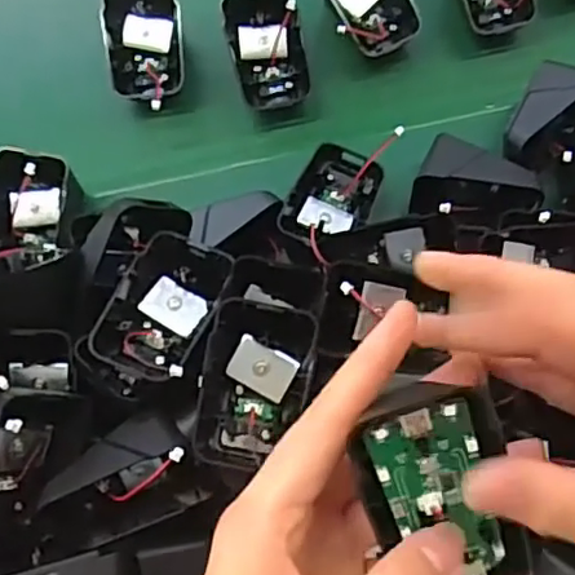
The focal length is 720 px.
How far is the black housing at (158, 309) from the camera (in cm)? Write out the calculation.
Endpoints: (200, 246), (130, 387)
Real size ≈ 7.2 cm
Apparent size = sqrt((200 - 130)^2 + (387 - 246)^2) = 157 px
Depth = focal length * real size / apparent size = 720 * 7.2 / 157 = 33.0 cm
